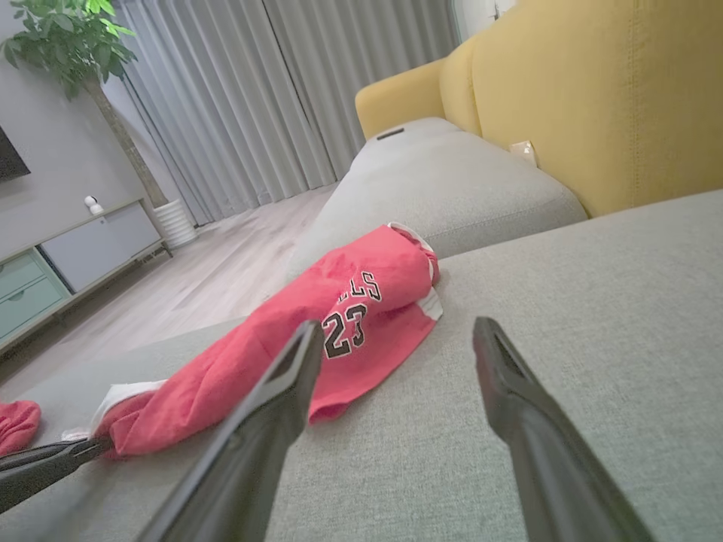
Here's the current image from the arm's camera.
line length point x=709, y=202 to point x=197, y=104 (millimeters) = 4094
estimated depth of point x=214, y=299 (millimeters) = 1806
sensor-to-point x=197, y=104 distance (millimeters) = 3682
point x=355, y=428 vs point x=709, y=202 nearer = point x=355, y=428
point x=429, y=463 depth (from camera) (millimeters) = 183
